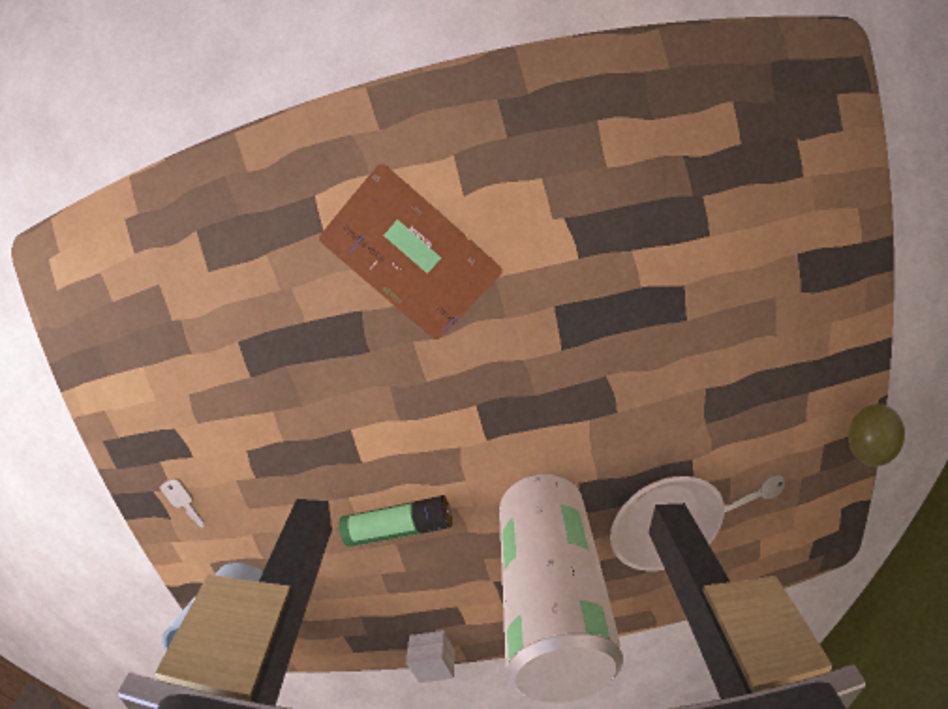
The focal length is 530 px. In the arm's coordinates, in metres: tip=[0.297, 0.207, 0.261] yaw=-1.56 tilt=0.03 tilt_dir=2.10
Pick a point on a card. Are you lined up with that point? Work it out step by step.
Card: at (410, 252)
Where the gripper would land: (486, 324)
Error right in the image ≈ -0.042 m
Error up in the image ≈ 0.038 m
Image right, in the arm's axes = (cos(yaw), sin(yaw)) = (cos(-1.56), sin(-1.56)) = (0.011, -1.000)
Image up, in the arm's axes = (-sin(yaw), cos(yaw)) = (1.000, 0.011)
Move = error right × image right + error up × image up = -0.042 × (0.011, -1.000) + 0.038 × (1.000, 0.011) = (0.038, 0.042) m
Goal = tip + move = (0.297, 0.207) + (0.038, 0.042) = (0.335, 0.249) m
Length of the move = √(0.038² + 0.042²) = 0.057 m
Lined up (within 0.02 m)? 0.057 ≥ 0.02, so no
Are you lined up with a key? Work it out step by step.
Key: at (764, 490)
Where the gripper would land: (486, 324)
Error right in the image ≈ 0.199 m
Error up in the image ≈ -0.111 m
Image right, in the arm's axes = (cos(yaw), sin(yaw)) = (cos(-1.56), sin(-1.56)) = (0.011, -1.000)
Image up, in the arm's axes = (-sin(yaw), cos(yaw)) = (1.000, 0.011)
Move = error right × image right + error up × image up = 0.199 × (0.011, -1.000) + (-0.111) × (1.000, 0.011) = (-0.109, -0.200) m
Goal = tip + move = (0.297, 0.207) + (-0.109, -0.200) = (0.188, 0.007) m
Length of the move = √((-0.109)² + (-0.200)²) = 0.228 m
Lined up (within 0.02 m)? 0.228 ≥ 0.02, so no
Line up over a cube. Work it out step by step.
Cube: at (430, 657)
Where the gripper would land: (486, 324)
Error right in the image ≈ -0.031 m
Error up in the image ≈ -0.250 m
Image right, in the arm's axes = (cos(yaw), sin(yaw)) = (cos(-1.56), sin(-1.56)) = (0.011, -1.000)
Image up, in the arm's axes = (-sin(yaw), cos(yaw)) = (1.000, 0.011)
Move = error right × image right + error up × image up = -0.031 × (0.011, -1.000) + (-0.250) × (1.000, 0.011) = (-0.250, 0.028) m
Goal = tip + move = (0.297, 0.207) + (-0.250, 0.028) = (0.047, 0.235) m
Length of the move = √((-0.250)² + 0.028²) = 0.252 m
Lined up to begin with (within 0.02 m)? 0.252 ≥ 0.02, so no
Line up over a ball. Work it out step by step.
Ball: at (877, 436)
Where the gripper would land: (486, 324)
Error right in the image ≈ 0.256 m
Error up in the image ≈ -0.054 m
Image right, in the arm's axes = (cos(yaw), sin(yaw)) = (cos(-1.56), sin(-1.56)) = (0.011, -1.000)
Image up, in the arm's axes = (-sin(yaw), cos(yaw)) = (1.000, 0.011)
Move = error right × image right + error up × image up = 0.256 × (0.011, -1.000) + (-0.054) × (1.000, 0.011) = (-0.051, -0.257) m
Goal = tip + move = (0.297, 0.207) + (-0.051, -0.257) = (0.246, -0.050) m
Length of the move = √((-0.051)² + (-0.257)²) = 0.262 m
Lined up to begin with (within 0.02 m)? 0.262 ≥ 0.02, so no
